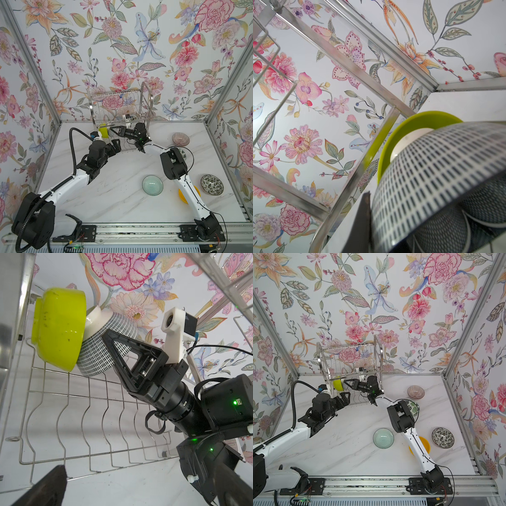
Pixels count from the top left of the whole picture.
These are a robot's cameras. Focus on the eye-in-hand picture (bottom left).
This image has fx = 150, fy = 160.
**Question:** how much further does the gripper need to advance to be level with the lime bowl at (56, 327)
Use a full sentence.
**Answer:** The approach depth from the fingertips to the lime bowl at (56, 327) is about 13cm.

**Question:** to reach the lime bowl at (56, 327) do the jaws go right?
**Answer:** no

